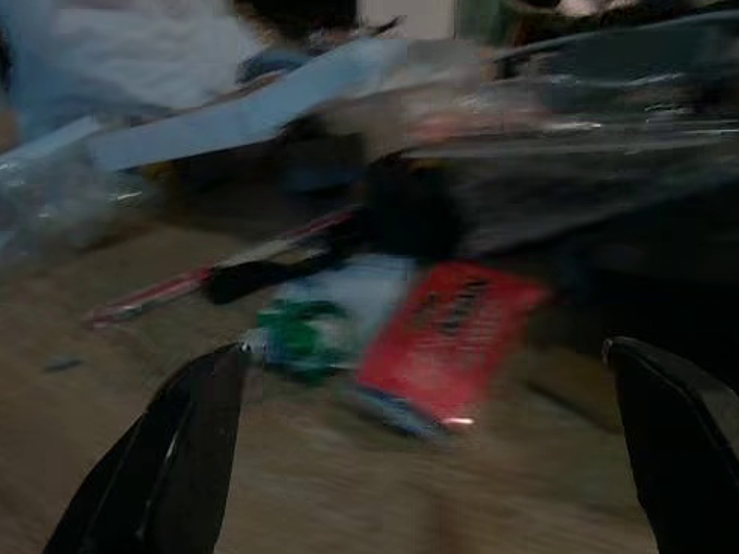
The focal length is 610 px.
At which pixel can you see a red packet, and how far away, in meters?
[453, 326], 0.243 meters

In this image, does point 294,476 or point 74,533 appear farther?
point 294,476

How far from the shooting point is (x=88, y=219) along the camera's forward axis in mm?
321

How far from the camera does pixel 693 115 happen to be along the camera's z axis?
232mm

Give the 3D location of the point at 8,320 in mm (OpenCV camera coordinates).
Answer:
(-152, 19, 264)

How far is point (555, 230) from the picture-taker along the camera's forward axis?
0.234 meters

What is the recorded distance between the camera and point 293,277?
282mm

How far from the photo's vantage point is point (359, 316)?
25.0 centimetres

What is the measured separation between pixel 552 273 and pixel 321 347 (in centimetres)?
10.9

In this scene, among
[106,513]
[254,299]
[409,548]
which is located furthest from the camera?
[254,299]

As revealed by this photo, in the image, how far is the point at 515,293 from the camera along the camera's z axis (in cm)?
26.0

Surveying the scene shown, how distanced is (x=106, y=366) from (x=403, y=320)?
11.5 cm

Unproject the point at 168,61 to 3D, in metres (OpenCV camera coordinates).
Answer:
(-0.118, -0.127, 0.366)

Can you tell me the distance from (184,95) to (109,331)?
169mm

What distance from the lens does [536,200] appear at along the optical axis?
24.3cm

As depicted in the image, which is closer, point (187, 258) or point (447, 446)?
point (447, 446)

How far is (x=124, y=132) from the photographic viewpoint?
1.017ft

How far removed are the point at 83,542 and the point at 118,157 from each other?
28.3 cm
